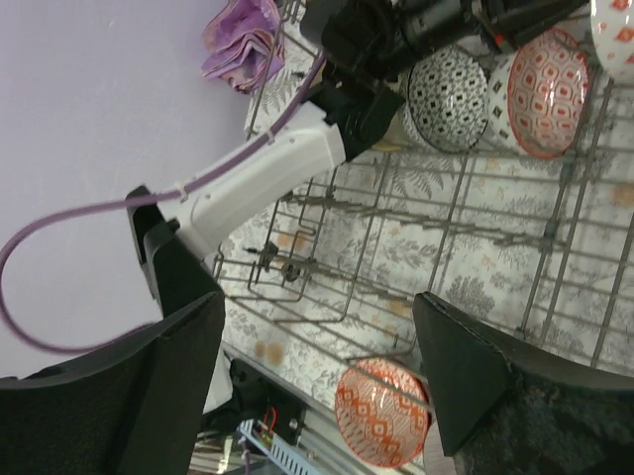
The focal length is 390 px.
Prompt: what depth is the red-patterned bowl at (x=545, y=94) at
Response: Roughly 386 millimeters from the viewpoint.

Prompt: What's the straight distance from the black-and-white bowl at (x=448, y=89) over to the red-patterned bowl at (x=545, y=94)?
Response: I get 100 millimeters.

Prompt: How much distance lies between pixel (x=470, y=108) and pixel (x=490, y=356), point to point?
Response: I get 420 millimeters.

